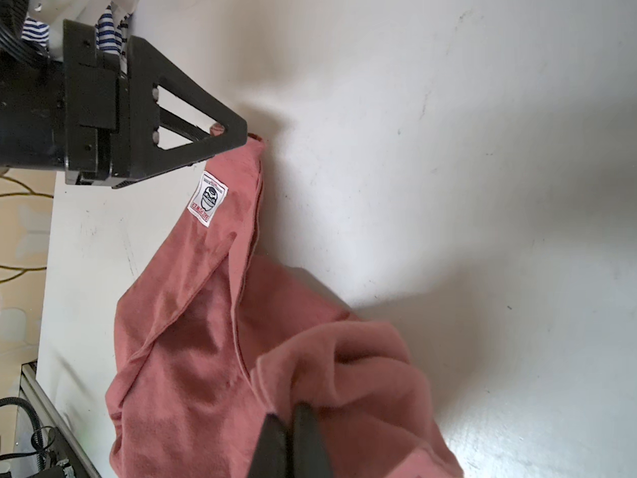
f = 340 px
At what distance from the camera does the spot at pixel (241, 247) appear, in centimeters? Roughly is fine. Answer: 26 centimeters.
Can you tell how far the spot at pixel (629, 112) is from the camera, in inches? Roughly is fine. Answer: 6 inches or so.
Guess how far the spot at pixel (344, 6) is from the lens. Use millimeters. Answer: Approximately 241 millimeters.
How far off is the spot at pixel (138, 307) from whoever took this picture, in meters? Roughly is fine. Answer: That's 0.29 meters.
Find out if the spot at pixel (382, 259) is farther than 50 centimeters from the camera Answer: No.
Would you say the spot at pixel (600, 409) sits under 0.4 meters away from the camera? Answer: Yes.
